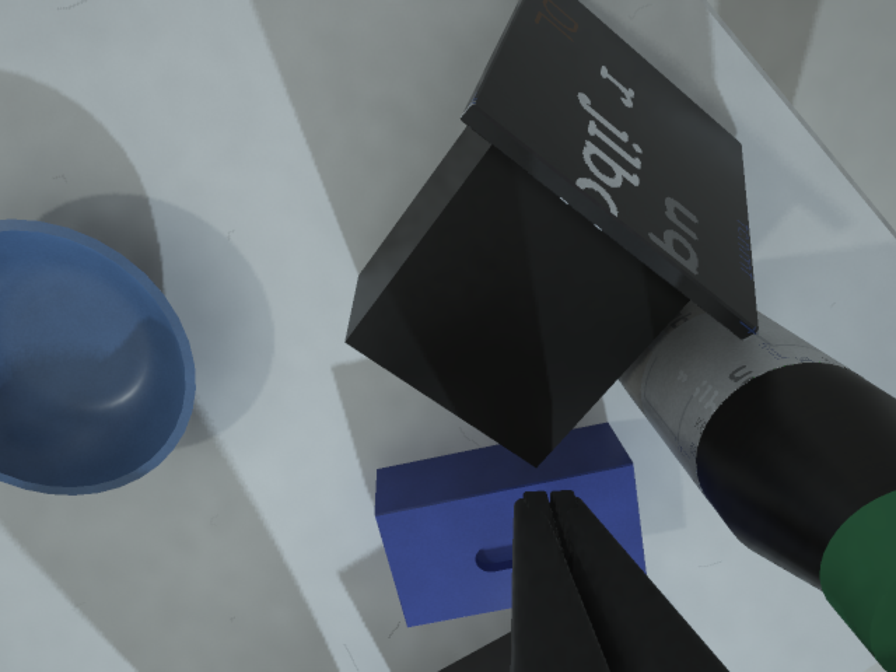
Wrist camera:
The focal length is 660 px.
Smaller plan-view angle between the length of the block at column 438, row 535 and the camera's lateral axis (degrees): 11
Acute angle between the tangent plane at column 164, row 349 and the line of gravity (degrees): 47
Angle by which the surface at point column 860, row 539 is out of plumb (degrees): 0
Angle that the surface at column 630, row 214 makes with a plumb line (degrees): 31
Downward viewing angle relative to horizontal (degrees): 69
